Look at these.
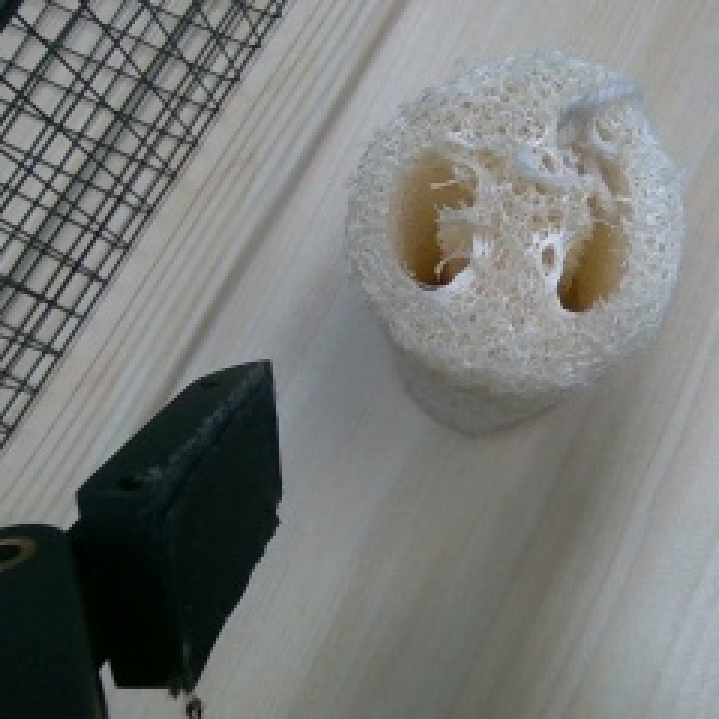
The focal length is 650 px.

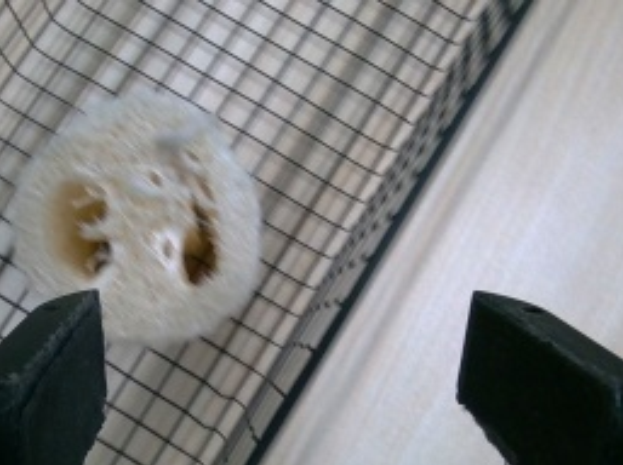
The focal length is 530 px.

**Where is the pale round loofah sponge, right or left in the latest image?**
Left

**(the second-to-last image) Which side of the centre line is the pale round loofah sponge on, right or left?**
Right

